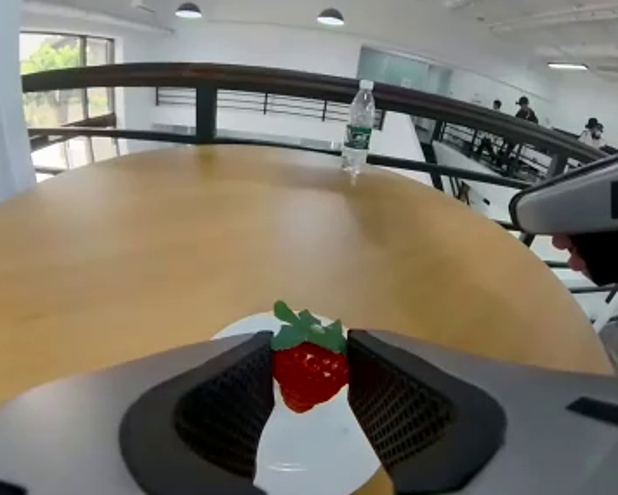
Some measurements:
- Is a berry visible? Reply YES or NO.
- YES
